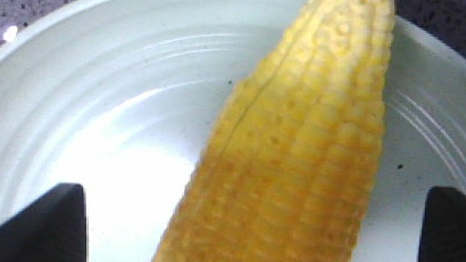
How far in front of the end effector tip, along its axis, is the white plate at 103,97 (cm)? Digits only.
5.6
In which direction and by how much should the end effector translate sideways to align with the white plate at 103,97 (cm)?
left by 4.7
